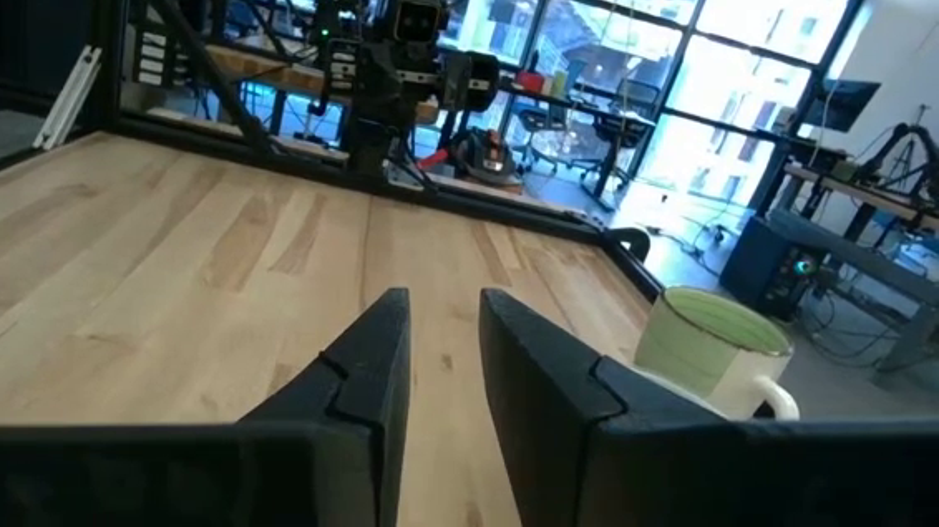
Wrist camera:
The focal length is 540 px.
The cup at pixel x=715, y=350 sits 31 centimeters from the gripper's fingertips.
